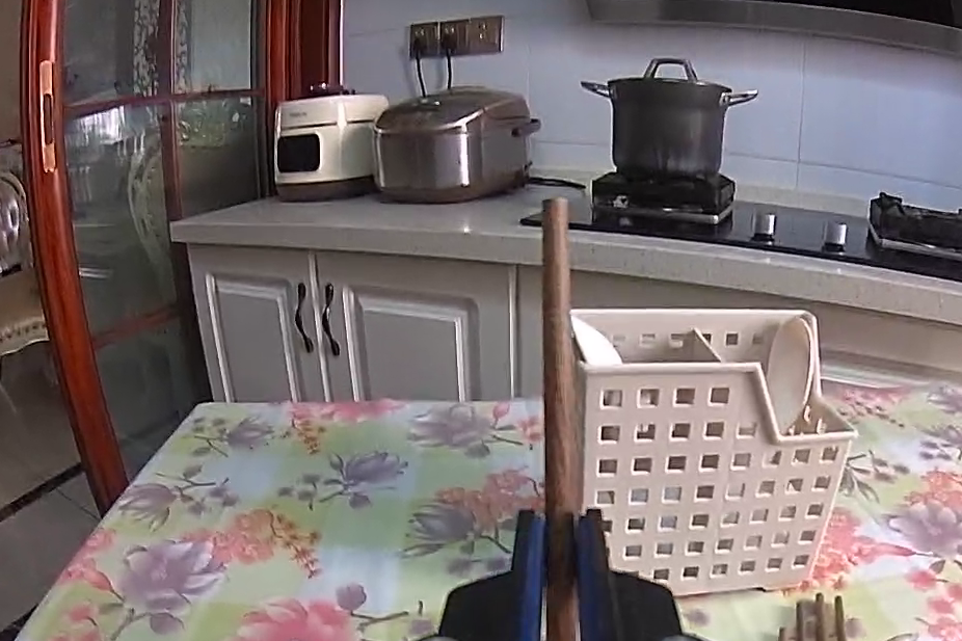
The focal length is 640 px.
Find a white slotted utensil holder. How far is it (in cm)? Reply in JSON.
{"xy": [710, 503], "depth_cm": 31.7}
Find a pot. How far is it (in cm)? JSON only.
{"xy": [669, 123], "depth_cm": 94.5}
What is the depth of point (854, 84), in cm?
110.8
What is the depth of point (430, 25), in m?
1.386
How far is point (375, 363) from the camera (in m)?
1.061
